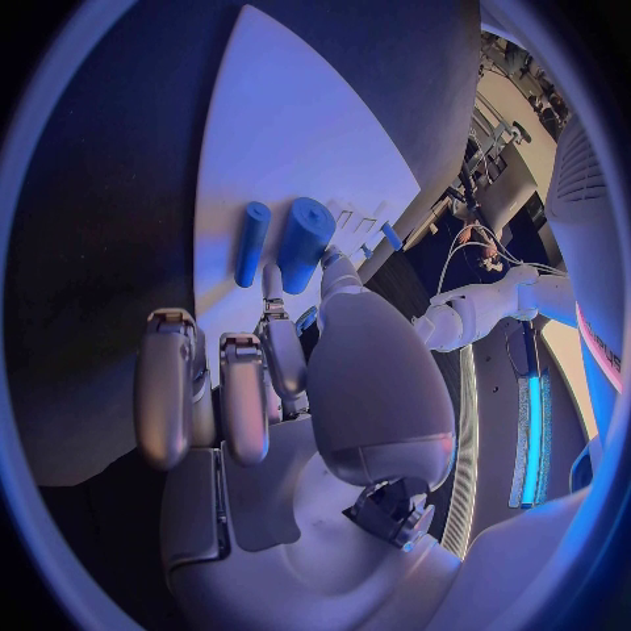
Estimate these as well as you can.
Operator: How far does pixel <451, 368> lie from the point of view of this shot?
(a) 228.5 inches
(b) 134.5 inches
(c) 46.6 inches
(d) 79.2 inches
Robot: d
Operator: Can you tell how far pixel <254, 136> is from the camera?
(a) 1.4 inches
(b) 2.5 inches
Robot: b
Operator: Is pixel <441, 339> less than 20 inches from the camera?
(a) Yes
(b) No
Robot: a
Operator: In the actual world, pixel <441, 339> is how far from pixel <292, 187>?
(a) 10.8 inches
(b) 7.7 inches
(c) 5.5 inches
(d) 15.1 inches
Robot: d
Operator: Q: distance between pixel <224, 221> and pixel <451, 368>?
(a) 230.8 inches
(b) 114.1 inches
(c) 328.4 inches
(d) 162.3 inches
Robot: b
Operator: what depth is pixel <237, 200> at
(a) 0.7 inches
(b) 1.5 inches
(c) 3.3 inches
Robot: c
